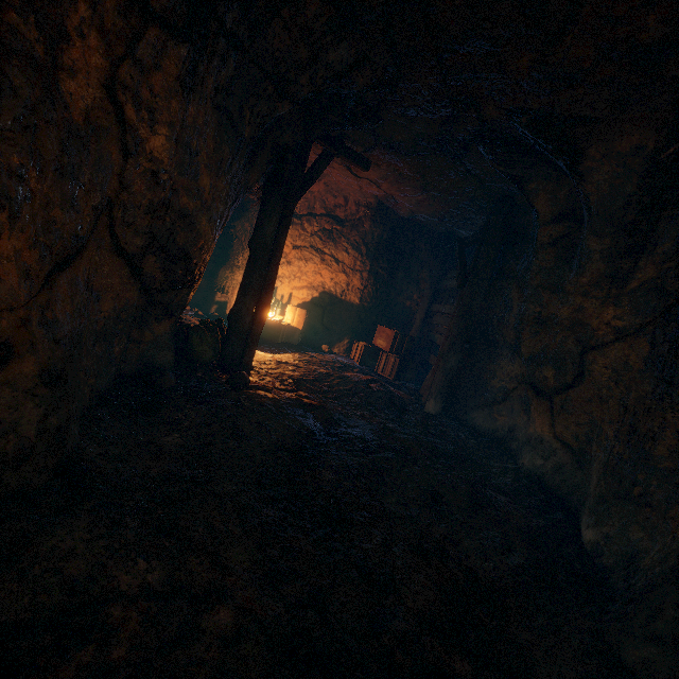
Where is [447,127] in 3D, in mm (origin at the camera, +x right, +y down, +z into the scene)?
(1585, -3115, 4996)

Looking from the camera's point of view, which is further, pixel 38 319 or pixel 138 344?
pixel 138 344

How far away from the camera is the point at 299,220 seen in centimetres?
990

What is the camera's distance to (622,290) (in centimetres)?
402

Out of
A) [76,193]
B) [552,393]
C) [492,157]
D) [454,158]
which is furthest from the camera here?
[454,158]

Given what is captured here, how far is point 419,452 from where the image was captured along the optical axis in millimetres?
4477

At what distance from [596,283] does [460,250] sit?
3990 millimetres

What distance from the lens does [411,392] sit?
26.8 ft

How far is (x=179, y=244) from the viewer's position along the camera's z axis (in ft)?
12.6

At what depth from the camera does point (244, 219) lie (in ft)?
31.3

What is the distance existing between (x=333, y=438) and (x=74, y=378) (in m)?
2.81

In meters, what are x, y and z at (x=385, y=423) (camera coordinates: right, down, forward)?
(0.78, 1.42, 5.71)

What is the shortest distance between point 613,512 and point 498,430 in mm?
2770

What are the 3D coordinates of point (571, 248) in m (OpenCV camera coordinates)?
(3.34, -1.31, 4.89)

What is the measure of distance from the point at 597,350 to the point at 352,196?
7.38 metres

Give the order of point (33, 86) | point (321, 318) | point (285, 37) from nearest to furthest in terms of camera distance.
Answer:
point (33, 86) < point (285, 37) < point (321, 318)

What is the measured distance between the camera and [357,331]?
1045cm

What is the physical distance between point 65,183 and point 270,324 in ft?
23.4

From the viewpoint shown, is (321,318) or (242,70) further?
(321,318)

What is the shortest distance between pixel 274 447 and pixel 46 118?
3.10 m

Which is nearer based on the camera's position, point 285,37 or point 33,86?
point 33,86

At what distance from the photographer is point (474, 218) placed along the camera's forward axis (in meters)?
8.26

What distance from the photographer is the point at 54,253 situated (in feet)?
7.41
